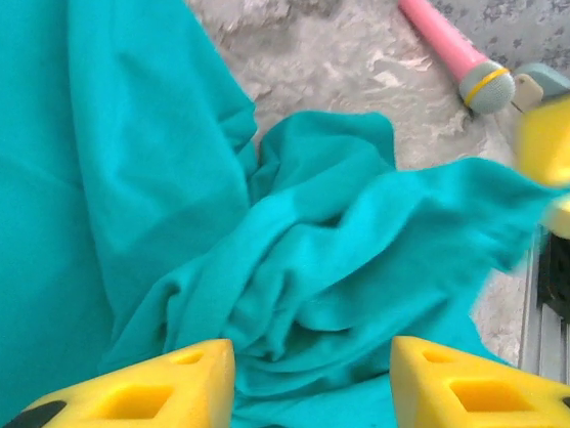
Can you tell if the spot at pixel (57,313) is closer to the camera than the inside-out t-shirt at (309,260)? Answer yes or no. No.
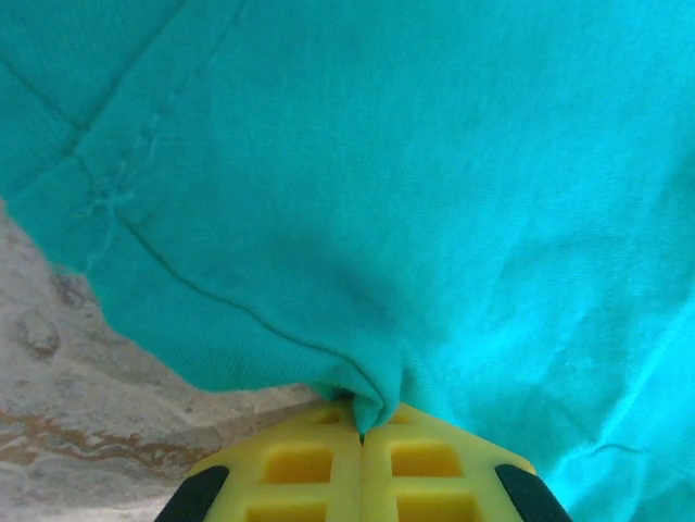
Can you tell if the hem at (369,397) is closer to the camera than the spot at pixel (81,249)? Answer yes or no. No.
